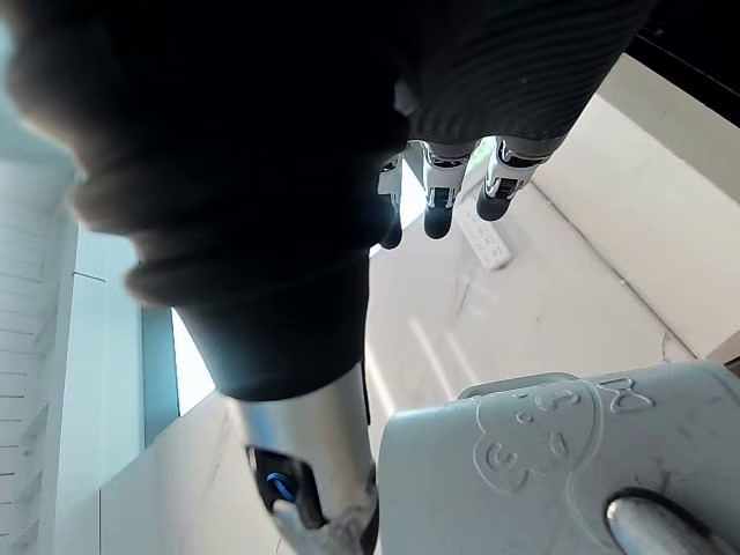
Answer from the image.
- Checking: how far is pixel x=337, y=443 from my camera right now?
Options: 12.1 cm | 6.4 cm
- 6.4 cm
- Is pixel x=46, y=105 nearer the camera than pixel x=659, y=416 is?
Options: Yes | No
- Yes
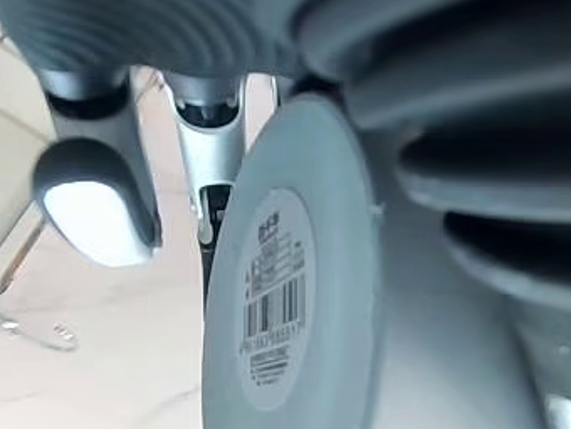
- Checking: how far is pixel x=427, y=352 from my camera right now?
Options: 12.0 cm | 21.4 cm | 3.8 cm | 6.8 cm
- 6.8 cm
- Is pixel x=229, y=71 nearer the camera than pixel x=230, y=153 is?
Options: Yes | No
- Yes
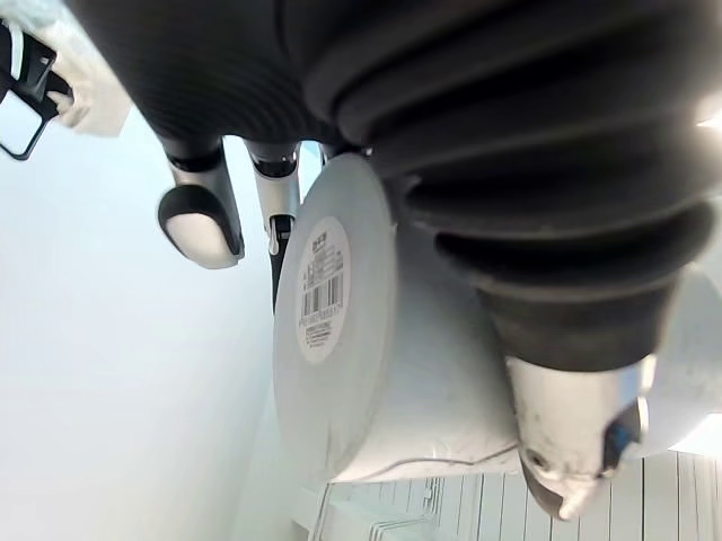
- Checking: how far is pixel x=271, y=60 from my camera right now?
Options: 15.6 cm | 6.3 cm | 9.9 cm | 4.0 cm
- 6.3 cm
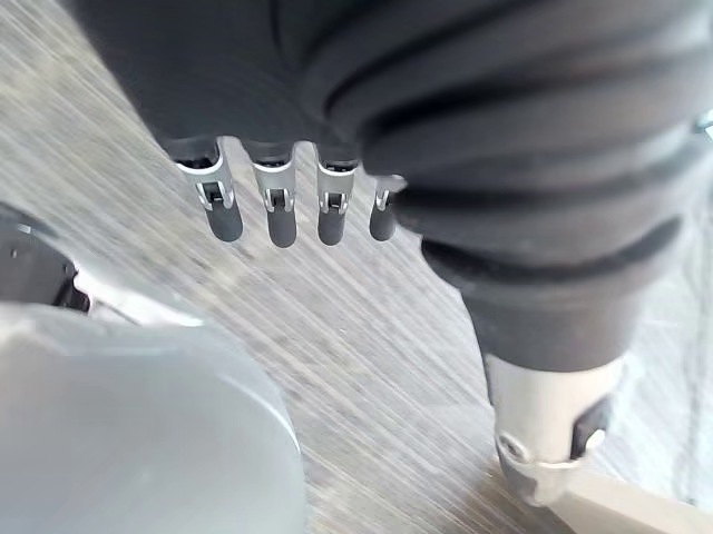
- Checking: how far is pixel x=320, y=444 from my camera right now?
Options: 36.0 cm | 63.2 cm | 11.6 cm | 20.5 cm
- 63.2 cm
